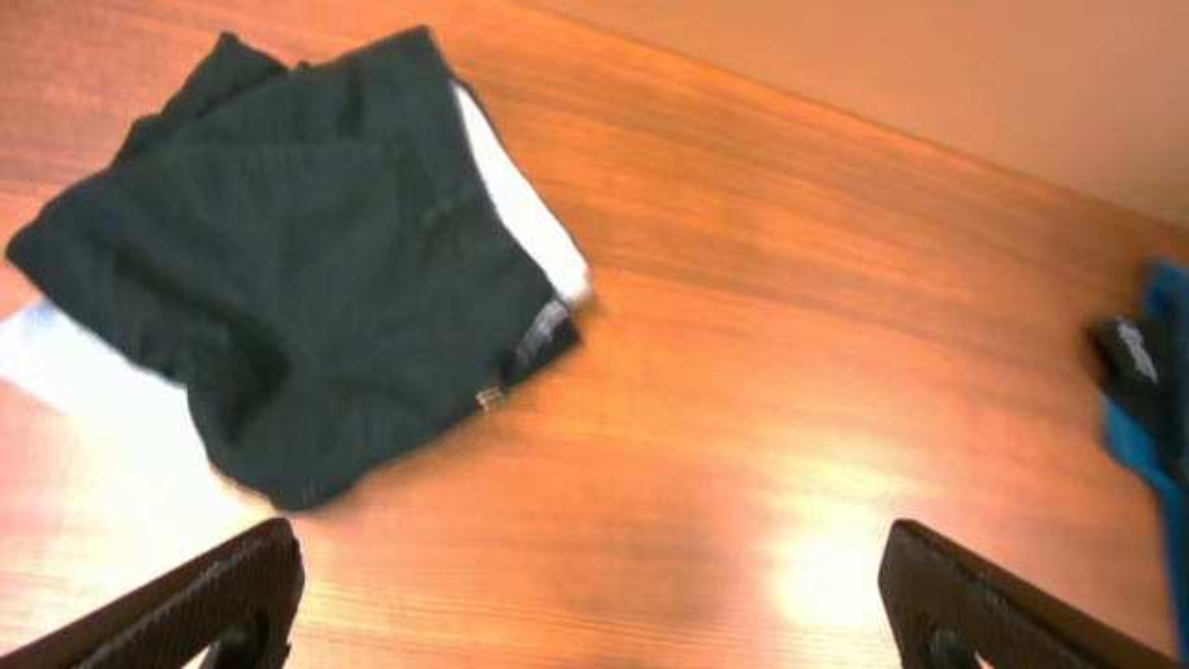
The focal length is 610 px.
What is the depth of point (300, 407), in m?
0.35
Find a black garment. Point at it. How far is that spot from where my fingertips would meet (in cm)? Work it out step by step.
Where the fingertips would meet: at (589, 550), depth ≈ 9.5 cm
Black garment: at (300, 316), depth ≈ 36.5 cm
Forward = object depth - fingertip depth = 36.5 - 9.5 = 27.0 cm
Right of the fingertips ≈ -17.9 cm
Down from the fingertips ≈ -4.6 cm
Straight-line distance = √(forward² + right² + down²) = √(27.0² + (-17.9)² + (-4.6)²) = 32.7 cm
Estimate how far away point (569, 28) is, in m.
0.54
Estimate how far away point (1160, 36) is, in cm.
48.6
